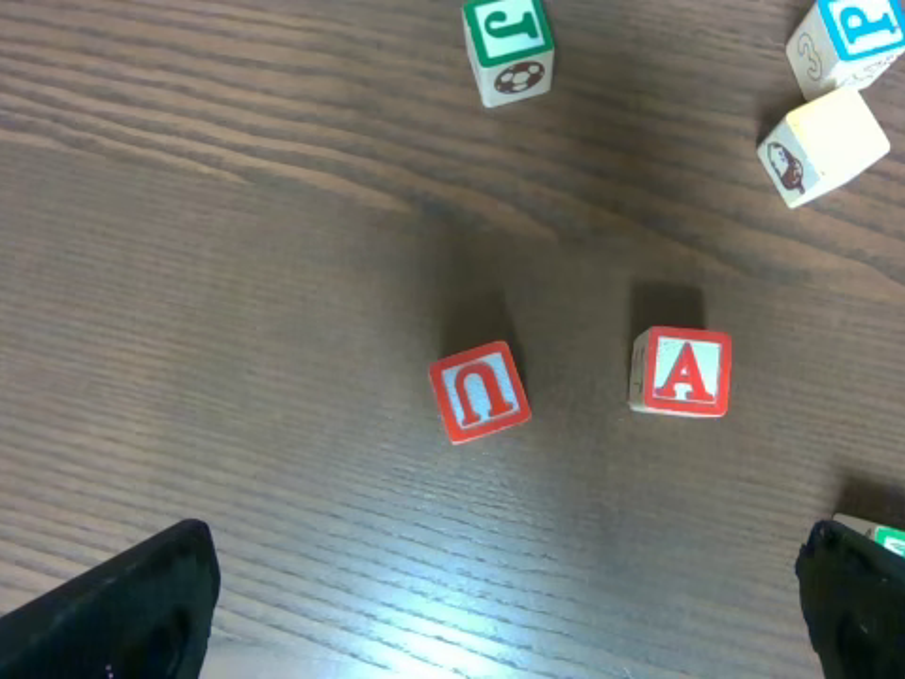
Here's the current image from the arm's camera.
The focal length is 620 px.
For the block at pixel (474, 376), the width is 0.03 m.
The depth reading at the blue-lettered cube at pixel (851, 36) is 0.23 m.
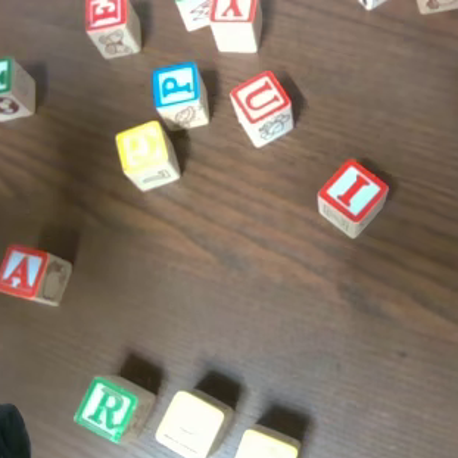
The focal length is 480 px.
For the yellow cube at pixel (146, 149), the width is 0.03 m.
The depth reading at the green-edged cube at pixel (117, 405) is 0.27 m.
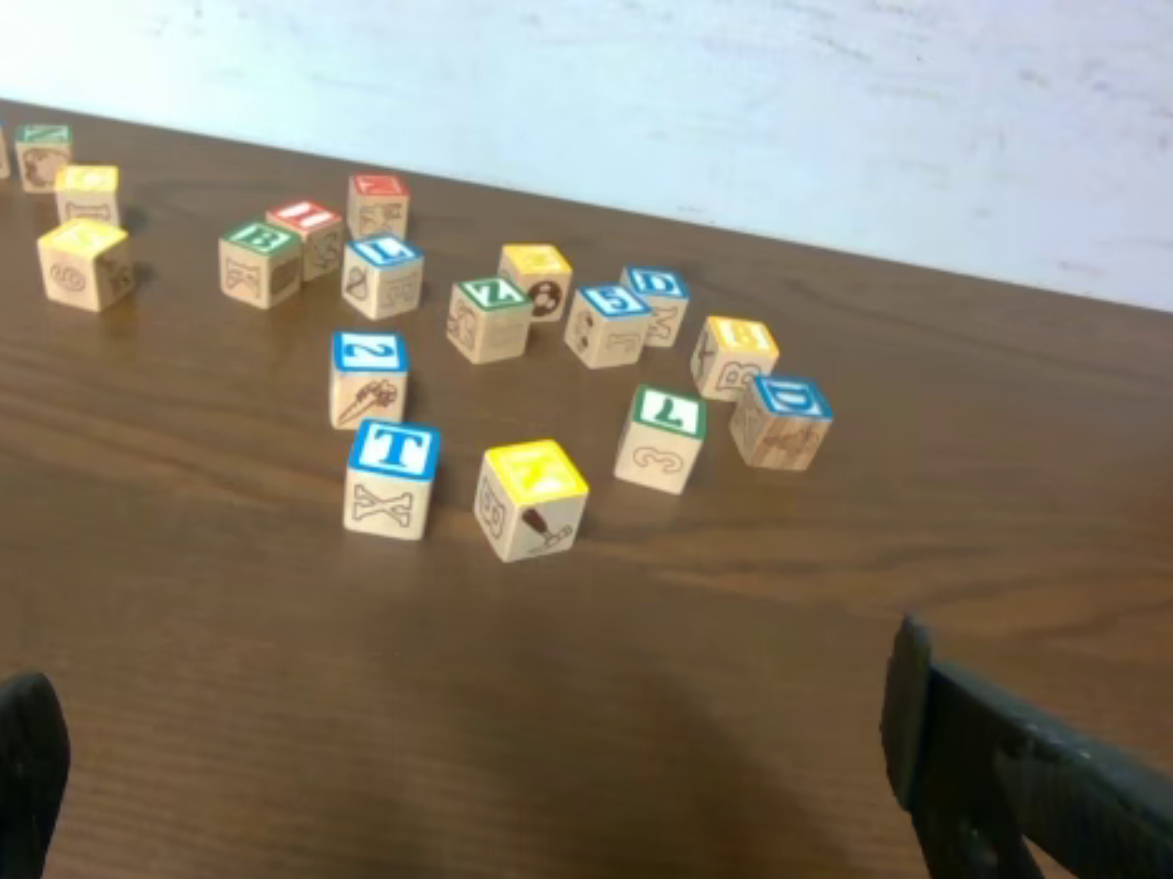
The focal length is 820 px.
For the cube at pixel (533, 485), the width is 0.04 m.
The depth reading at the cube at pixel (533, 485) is 0.28 m.
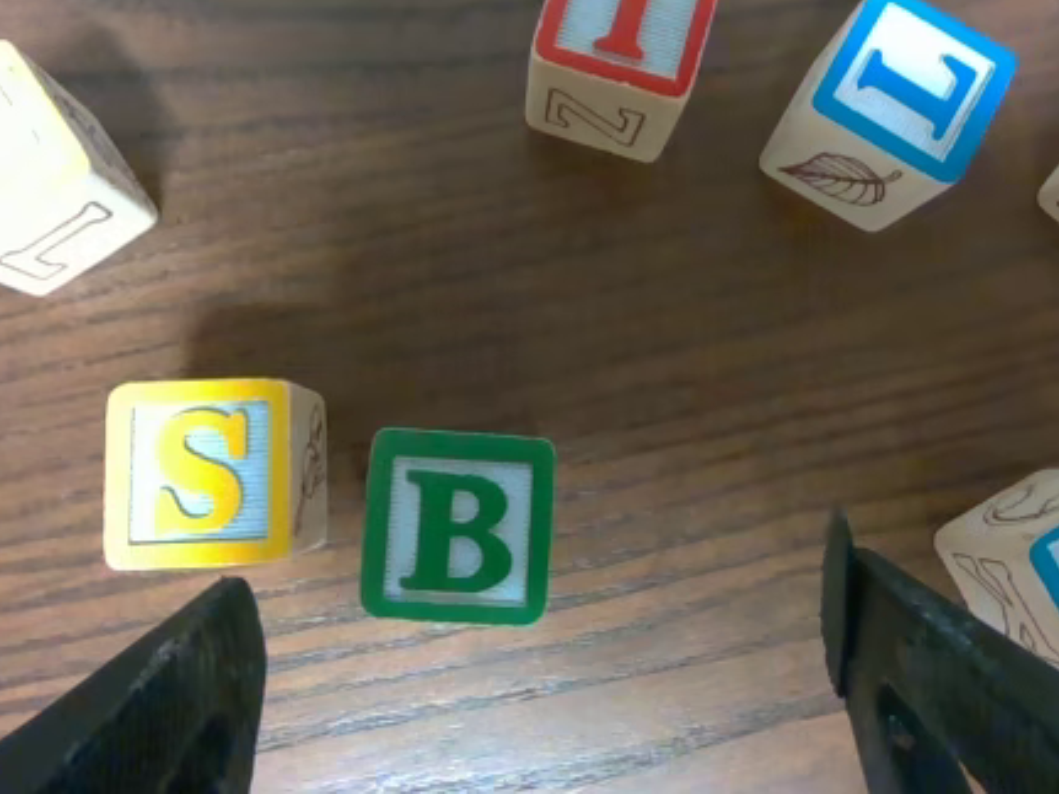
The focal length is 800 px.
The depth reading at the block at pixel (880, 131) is 0.14 m.
